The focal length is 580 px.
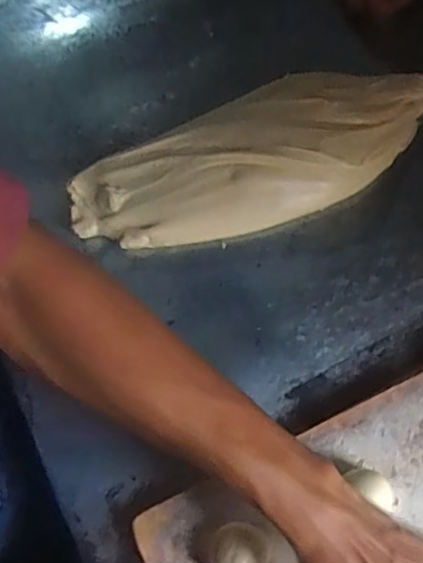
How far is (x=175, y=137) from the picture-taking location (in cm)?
57.5

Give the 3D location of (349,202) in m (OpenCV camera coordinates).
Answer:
(0.135, -0.075, 0.553)

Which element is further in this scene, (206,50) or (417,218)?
(206,50)

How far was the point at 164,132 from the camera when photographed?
60.1 centimetres

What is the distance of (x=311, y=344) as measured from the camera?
494 mm

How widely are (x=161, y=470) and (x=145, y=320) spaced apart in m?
0.183

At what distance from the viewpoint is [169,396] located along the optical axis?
33.5cm

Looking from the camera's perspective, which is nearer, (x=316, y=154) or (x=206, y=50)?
(x=316, y=154)

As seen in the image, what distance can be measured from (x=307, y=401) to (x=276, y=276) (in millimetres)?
120

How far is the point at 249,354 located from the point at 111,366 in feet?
0.609

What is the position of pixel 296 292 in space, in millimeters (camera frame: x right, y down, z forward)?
(78, 11, 519)

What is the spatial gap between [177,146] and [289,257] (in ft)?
0.480

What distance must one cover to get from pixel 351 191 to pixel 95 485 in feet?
1.141

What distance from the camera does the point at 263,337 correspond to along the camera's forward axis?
501 mm

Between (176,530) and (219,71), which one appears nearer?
(176,530)

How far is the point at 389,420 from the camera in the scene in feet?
1.460

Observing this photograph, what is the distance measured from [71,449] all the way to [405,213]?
14.72 inches

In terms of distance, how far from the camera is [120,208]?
1.805 ft

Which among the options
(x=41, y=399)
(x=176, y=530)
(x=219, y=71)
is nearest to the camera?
(x=176, y=530)

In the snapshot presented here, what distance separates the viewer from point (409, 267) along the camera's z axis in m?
0.519

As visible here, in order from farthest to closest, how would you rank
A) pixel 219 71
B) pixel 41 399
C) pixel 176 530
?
pixel 219 71 > pixel 41 399 > pixel 176 530

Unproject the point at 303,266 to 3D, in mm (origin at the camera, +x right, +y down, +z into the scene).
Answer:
(86, -13, 532)

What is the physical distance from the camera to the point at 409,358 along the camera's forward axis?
1.554 feet
